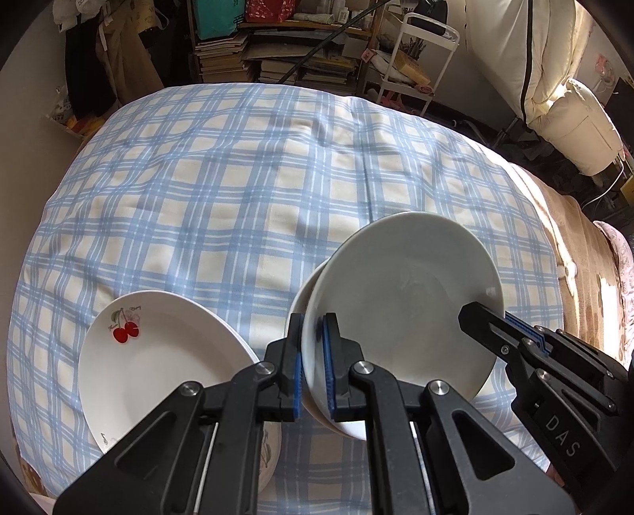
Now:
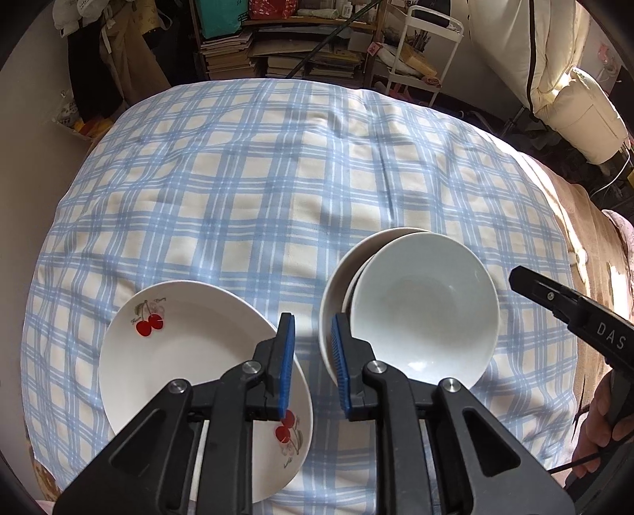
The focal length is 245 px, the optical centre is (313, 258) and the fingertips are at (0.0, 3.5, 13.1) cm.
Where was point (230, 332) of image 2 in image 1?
[201, 343]
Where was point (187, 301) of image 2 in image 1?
[160, 311]
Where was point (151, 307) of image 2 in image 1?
[127, 314]
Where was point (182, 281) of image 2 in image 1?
[156, 291]
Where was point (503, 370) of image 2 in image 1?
[484, 388]
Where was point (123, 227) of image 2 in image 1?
[104, 233]
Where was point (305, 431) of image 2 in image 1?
[274, 445]
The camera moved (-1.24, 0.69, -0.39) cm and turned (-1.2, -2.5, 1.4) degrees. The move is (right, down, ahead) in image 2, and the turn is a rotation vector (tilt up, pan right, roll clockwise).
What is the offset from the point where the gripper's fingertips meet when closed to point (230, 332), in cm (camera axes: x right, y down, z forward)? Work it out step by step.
In image 1: (201, 343)
Lens distortion: too large to triangulate
Estimated depth ≈ 17.2 cm
Right of the camera ≈ -6.3 cm
Down from the camera ≈ 5.6 cm
From the fingertips = (right, down, depth) - fingertips = (-6.3, 5.6, 17.2) - (0.0, 3.5, 13.1) = (-6.3, 2.1, 4.1) cm
Would the fingertips close on that exact spot? no
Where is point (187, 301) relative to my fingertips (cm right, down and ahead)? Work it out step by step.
In image 1: (160, 311)
Lens distortion: too large to triangulate
Estimated depth ≈ 17.0 cm
Right of the camera ≈ -9.8 cm
Down from the camera ≈ 3.4 cm
From the fingertips = (right, down, depth) - fingertips = (-9.8, 3.4, 17.0) - (0.0, 3.5, 13.1) = (-9.8, -0.1, 3.9) cm
Would the fingertips close on that exact spot? no
